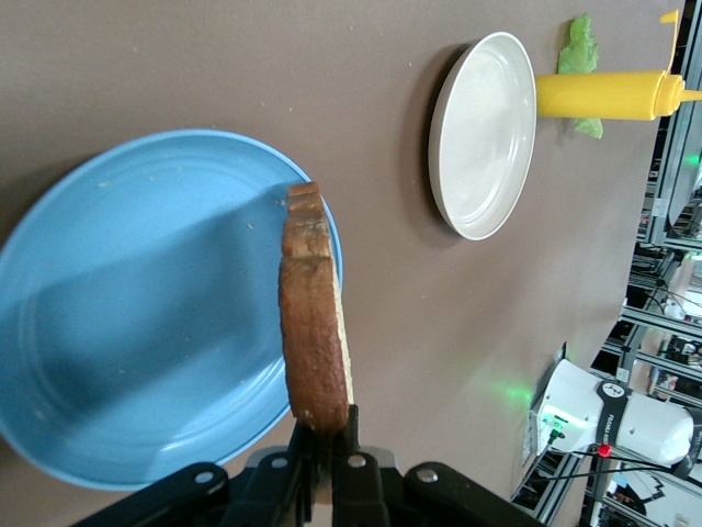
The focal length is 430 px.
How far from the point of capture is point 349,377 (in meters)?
0.169

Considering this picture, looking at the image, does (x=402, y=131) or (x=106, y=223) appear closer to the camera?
(x=106, y=223)

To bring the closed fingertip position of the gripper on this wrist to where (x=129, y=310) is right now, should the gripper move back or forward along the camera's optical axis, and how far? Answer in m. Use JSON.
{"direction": "forward", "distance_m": 0.053}

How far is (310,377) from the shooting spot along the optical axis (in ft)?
0.443

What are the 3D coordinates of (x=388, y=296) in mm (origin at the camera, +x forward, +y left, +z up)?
(403, -33, -27)

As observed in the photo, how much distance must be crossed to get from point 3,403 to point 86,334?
4.1cm

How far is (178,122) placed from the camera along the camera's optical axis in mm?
224

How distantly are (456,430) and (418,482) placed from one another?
1.799ft

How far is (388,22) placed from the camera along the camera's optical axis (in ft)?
1.051

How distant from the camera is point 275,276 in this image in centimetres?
28.2

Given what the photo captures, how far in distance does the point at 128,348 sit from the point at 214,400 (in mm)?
69

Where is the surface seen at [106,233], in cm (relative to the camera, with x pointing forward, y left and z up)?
(20.1, 11.8, 1.7)

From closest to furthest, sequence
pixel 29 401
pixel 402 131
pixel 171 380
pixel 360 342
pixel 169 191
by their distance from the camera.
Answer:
pixel 29 401 → pixel 169 191 → pixel 171 380 → pixel 402 131 → pixel 360 342

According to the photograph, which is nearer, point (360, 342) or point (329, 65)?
point (329, 65)

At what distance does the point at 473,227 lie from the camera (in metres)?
0.458

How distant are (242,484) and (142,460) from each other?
15.4cm

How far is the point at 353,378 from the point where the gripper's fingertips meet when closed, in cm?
23.2

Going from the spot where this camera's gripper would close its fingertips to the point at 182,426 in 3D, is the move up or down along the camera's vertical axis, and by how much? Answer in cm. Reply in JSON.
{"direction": "down", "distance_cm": 3.3}

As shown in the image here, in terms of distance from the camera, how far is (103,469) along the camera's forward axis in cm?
21.4

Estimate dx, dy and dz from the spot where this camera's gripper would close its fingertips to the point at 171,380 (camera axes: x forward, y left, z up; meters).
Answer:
(0.078, 0.094, -0.002)

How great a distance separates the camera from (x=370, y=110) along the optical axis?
0.328m

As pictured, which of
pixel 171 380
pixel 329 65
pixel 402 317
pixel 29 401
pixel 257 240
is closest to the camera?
pixel 29 401

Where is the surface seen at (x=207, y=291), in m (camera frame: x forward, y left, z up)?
(0.247, 0.085, -0.013)

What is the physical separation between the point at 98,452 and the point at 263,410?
0.104 meters

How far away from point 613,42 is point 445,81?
0.549 meters

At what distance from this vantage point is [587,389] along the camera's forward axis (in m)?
0.848

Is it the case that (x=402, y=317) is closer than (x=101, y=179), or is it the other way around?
(x=101, y=179)
